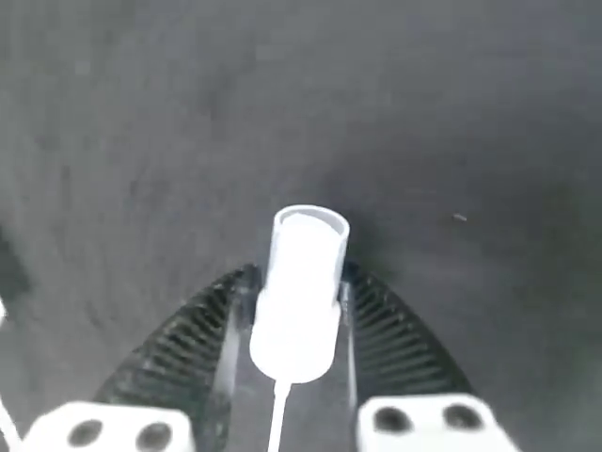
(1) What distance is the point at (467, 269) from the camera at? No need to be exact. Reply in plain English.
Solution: The point at (467, 269) sits about 0.13 m away.
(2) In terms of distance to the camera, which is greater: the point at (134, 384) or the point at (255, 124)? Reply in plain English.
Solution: The point at (255, 124), by depth.
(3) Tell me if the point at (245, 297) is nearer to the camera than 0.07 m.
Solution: No
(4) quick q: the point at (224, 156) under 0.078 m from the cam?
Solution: No
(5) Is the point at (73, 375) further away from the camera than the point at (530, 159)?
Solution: Yes
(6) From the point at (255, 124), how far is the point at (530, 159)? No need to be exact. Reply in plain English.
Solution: The distance is about 0.07 m.
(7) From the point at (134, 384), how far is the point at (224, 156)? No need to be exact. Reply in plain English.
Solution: I get 0.06 m.
